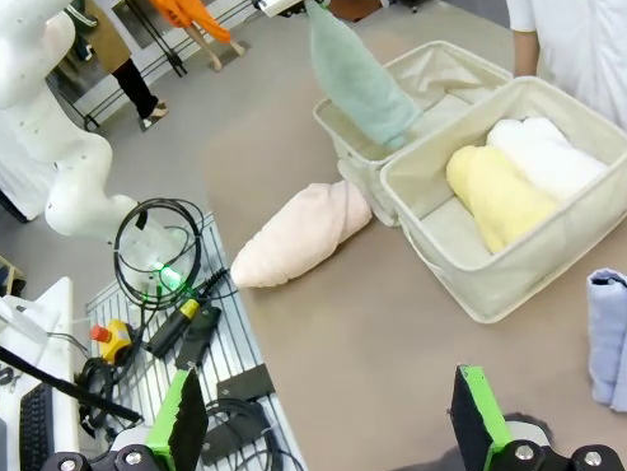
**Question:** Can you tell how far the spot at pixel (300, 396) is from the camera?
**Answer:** 24.5 in.

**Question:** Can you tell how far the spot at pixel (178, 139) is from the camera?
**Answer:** 129.3 in.

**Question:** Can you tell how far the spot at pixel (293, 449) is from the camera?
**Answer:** 28.7 in.

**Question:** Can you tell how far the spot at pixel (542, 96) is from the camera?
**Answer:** 23.1 in.

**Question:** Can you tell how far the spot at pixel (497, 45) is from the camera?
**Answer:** 90.7 in.

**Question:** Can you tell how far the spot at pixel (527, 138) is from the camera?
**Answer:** 23.6 in.

